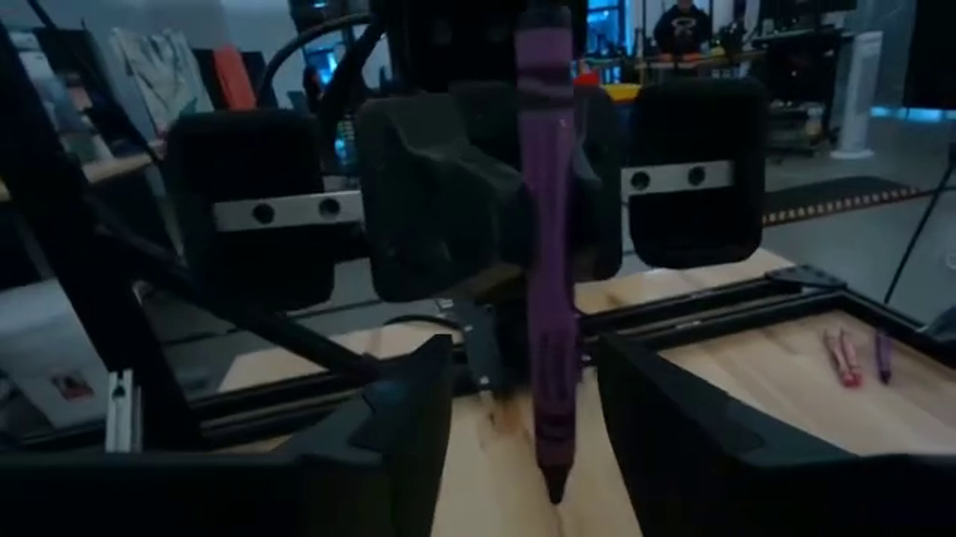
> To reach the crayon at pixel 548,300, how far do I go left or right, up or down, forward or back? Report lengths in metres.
right: 0.002, then up: 0.017, then back: 0.010
